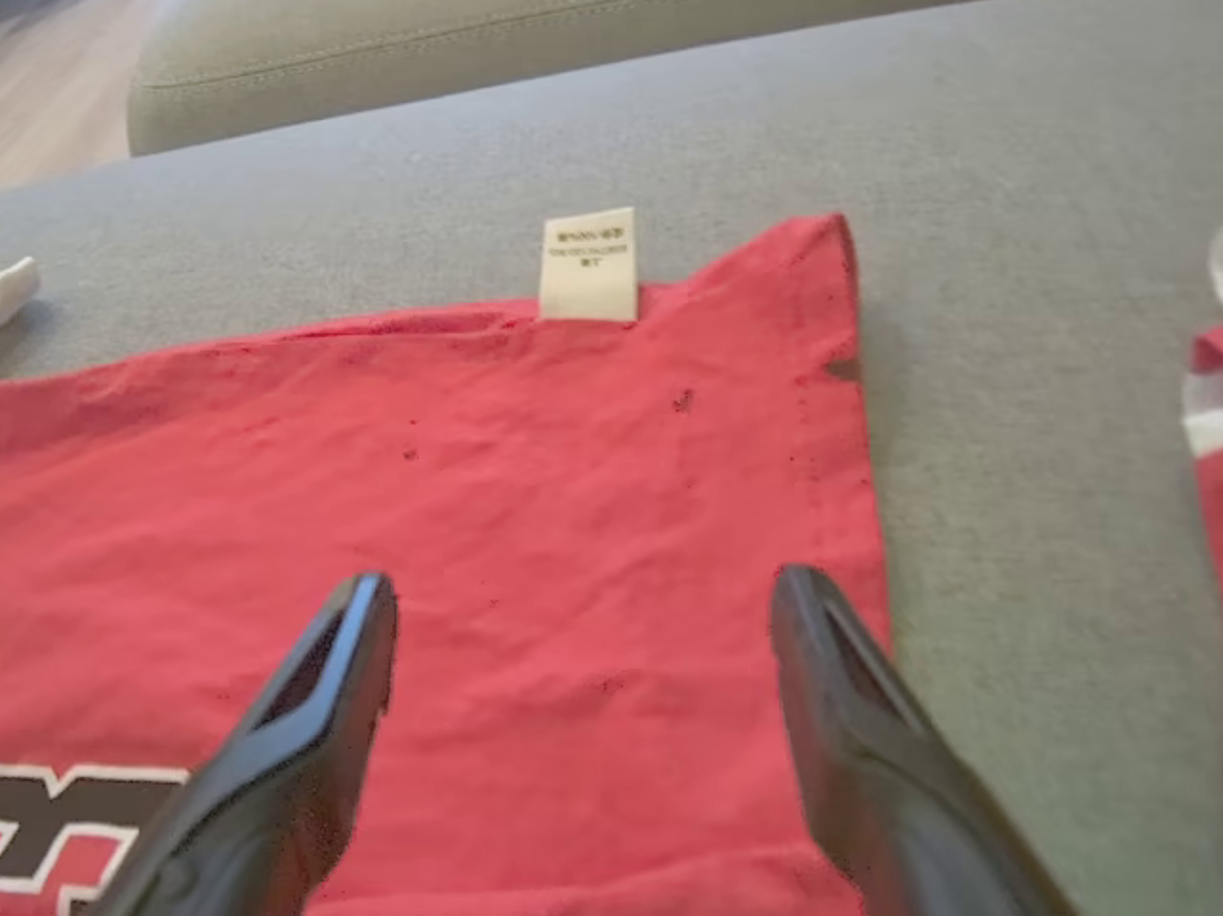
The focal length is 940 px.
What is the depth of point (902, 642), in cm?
18.4
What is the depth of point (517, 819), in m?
0.176
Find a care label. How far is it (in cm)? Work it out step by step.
Location: (587, 242)
Opposite edges: (541, 264), (635, 264)
Size in the image = 635 − 541 = 94 px
True size ≈ 2.6 cm
Distance = focal length × true size / size in the image = 940 × 2.6 / 94 = 26.0 cm
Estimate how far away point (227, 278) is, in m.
0.322
